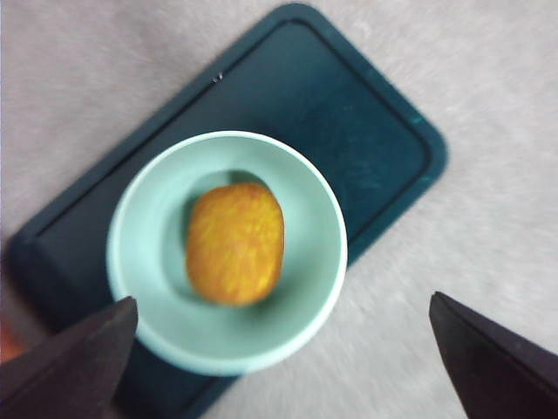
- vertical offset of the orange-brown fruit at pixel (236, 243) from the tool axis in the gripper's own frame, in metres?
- down: 0.022 metres
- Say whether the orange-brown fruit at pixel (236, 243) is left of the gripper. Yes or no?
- yes
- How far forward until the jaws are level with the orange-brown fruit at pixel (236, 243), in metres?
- about 0.090 metres
